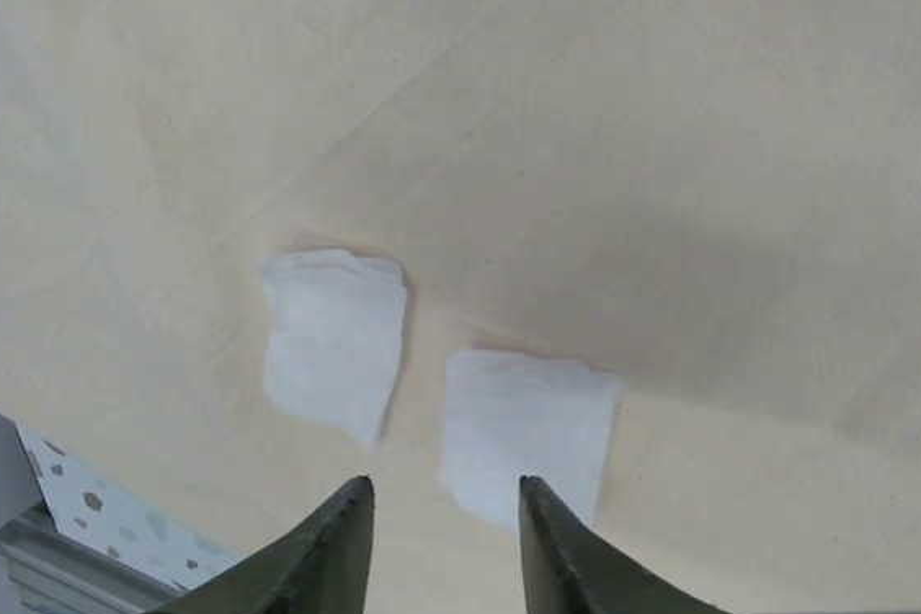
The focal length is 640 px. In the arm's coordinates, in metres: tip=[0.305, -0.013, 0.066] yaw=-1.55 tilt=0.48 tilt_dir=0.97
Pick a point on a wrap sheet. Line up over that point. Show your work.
Wrap sheet: at (709, 191)
Going straight down, the gripper lands at: (518, 379)
Offset right in the picture: about 0.042 m
Offset up in the picture: about 0.060 m
Picture right, in the arm's axes = (cos(yaw), sin(yaw)) = (cos(-1.55), sin(-1.55)) = (0.021, -1.000)
Picture up, in the arm's axes = (-sin(yaw), cos(yaw)) = (1.000, 0.021)
Move = offset right * picture right + offset up * picture up = 0.042 * (0.021, -1.000) + 0.060 * (1.000, 0.021) = (0.061, -0.041) m
New position = tip + move = (0.305, -0.013) + (0.061, -0.041) = (0.366, -0.054) m
Length of the move = sqrt(0.061^2 + (-0.041)^2) = 0.073 m
Already lined up (within 0.02 m)? 0.073 >= 0.02, so no
